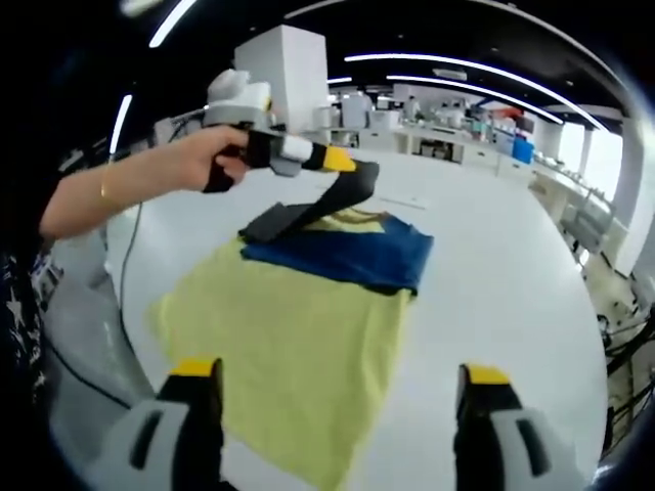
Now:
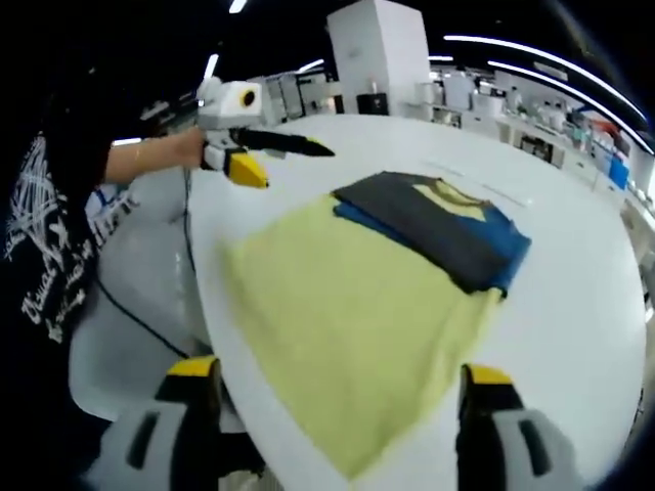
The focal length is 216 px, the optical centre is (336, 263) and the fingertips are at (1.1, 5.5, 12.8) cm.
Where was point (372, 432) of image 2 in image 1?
[330, 445]
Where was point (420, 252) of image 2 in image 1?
[326, 275]
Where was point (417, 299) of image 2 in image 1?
[332, 318]
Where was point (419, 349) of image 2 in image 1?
[345, 361]
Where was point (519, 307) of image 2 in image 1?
[433, 299]
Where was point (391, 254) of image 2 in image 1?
[301, 283]
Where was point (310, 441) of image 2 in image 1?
[278, 468]
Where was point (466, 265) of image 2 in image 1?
[372, 275]
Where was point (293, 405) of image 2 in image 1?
[250, 439]
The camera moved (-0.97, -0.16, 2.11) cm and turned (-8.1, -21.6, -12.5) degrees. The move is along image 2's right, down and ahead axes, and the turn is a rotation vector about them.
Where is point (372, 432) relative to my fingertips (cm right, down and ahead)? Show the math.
Same point in image 1: (330, 445)
Lens distortion: too large to triangulate
Depth by eye ≈ 13.6 cm
Right of the camera ≈ 2.9 cm
Down from the camera ≈ 14.0 cm
Offset = (right, down, depth) − fingertips = (2.9, 14.0, 13.6) − (1.1, 5.5, 12.8) = (1.8, 8.5, 0.8) cm
Between the fingers? no
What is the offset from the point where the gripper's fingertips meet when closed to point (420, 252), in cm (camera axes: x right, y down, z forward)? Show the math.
Same point in image 1: (326, 275)
Lens distortion: small
With the camera's turn undone = (326, 275) rotated by (8.1, 21.6, 12.5) degrees = (411, 251)
Parallax in x = 411 − 420 = -9 px, too small to triangulate
Depth by eye ≈ 26.6 cm
Right of the camera ≈ 10.9 cm
Down from the camera ≈ -1.5 cm
Offset = (right, down, depth) − fingertips = (10.9, -1.5, 26.6) − (1.1, 5.5, 12.8) = (9.8, -7.0, 13.8) cm
Between the fingers? no
